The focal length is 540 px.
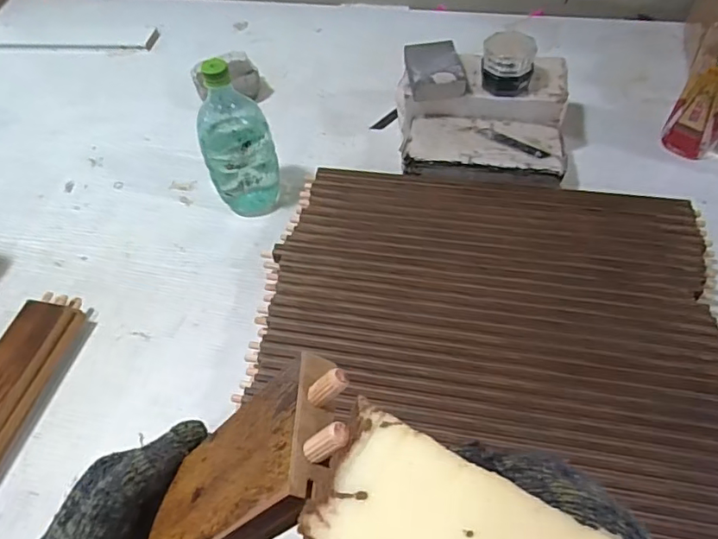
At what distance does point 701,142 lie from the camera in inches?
29.18

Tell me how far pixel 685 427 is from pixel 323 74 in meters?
0.772

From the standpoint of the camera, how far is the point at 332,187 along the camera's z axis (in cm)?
68.9

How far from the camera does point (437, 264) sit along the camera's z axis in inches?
24.25

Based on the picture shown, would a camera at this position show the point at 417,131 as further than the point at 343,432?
Yes

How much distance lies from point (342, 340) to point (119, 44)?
84.2cm

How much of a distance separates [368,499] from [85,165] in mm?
833

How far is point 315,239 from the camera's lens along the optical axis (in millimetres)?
639

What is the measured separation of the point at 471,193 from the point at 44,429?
21.94 inches

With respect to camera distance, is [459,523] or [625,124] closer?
[459,523]

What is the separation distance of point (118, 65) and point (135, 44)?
0.062m

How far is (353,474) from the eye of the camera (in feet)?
0.534

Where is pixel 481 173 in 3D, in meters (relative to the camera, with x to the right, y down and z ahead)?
(0.157, -0.124, 0.697)

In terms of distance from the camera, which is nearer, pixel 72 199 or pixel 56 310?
pixel 56 310

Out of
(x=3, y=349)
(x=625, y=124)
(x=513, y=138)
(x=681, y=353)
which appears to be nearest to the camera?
(x=681, y=353)

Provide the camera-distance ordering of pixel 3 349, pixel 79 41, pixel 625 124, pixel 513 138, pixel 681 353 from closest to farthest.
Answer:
pixel 681 353 → pixel 3 349 → pixel 513 138 → pixel 625 124 → pixel 79 41

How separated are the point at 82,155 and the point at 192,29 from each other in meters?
0.376

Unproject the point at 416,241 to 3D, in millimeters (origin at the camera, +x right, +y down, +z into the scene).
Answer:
(67, -33, 634)

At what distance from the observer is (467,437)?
0.488 metres

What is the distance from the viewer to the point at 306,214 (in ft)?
2.192

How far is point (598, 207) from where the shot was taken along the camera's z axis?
642 mm

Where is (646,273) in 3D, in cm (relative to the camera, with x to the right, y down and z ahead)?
(31.2, 0.4, 58.6)

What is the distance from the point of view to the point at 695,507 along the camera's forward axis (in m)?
0.448
